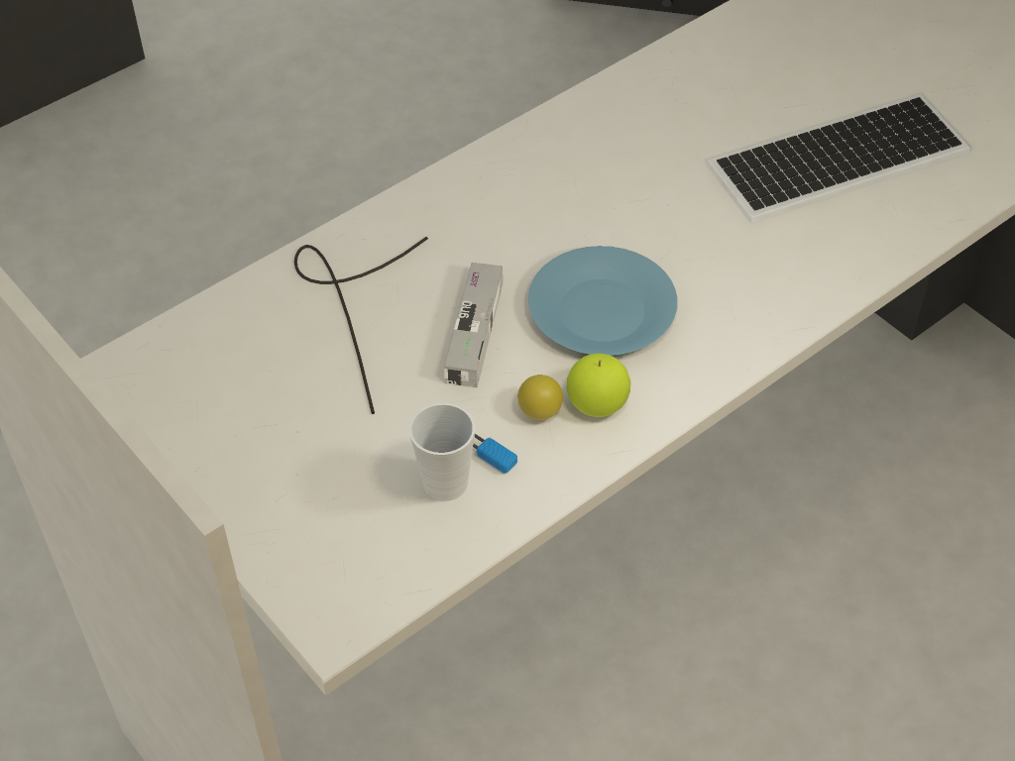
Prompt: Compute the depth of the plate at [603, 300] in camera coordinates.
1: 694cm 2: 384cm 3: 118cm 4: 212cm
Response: 4

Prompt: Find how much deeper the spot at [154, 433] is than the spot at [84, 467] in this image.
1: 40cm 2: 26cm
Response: 2

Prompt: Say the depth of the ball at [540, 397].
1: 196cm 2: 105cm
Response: 1

